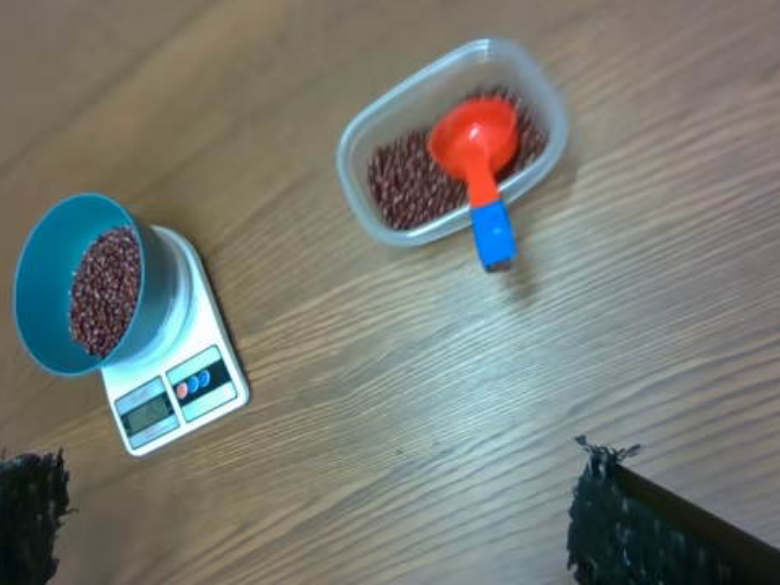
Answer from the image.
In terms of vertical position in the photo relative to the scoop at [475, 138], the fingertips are further down.
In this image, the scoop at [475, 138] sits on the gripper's right.
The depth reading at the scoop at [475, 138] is 15 inches.
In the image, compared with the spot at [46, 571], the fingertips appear higher.
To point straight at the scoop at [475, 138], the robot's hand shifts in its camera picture up.
